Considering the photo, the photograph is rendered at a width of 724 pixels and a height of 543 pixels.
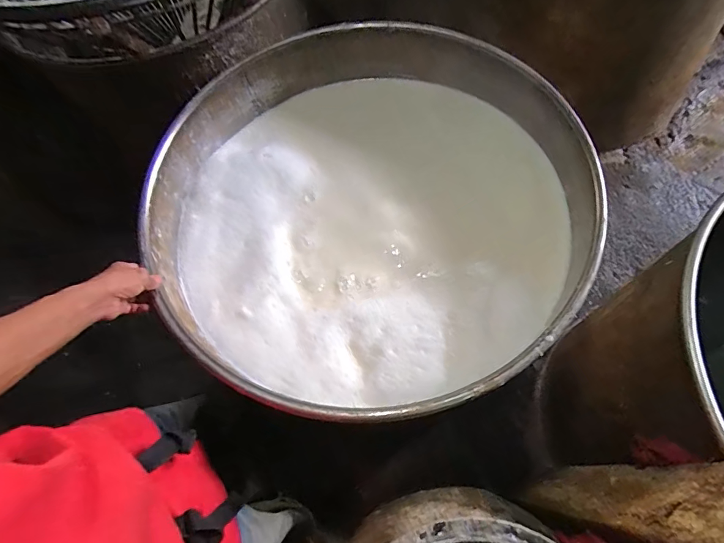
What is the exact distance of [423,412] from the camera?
0.569m

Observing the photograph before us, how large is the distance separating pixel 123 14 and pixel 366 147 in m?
0.478

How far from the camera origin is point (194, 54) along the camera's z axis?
35.72 inches

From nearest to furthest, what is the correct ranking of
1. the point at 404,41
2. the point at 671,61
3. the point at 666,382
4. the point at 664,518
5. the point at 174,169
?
1. the point at 664,518
2. the point at 666,382
3. the point at 174,169
4. the point at 404,41
5. the point at 671,61

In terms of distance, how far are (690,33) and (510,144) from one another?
108.6 cm

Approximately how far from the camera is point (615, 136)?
163.3 centimetres

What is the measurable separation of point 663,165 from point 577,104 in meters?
0.433

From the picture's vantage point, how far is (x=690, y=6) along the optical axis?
4.158 ft

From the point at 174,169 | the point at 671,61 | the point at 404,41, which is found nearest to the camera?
the point at 174,169

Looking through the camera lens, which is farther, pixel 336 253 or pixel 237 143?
pixel 237 143

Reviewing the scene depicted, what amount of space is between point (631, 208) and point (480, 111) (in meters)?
1.041

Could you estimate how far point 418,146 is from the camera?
0.861 m

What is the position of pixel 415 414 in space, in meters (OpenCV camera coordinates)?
(0.073, 0.190, 0.569)

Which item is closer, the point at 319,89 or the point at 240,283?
the point at 240,283

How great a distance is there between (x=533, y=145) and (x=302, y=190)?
1.604ft

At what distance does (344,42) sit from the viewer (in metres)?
0.889

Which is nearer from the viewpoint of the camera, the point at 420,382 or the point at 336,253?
the point at 420,382

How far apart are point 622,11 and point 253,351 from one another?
1526 mm

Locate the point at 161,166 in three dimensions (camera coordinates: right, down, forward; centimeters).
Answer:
(-35.8, -18.9, 77.3)

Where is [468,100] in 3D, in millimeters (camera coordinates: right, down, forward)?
(227, -365, 875)

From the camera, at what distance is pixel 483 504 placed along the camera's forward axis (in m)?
0.656

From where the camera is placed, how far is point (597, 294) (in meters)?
1.363

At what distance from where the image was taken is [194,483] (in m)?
0.563
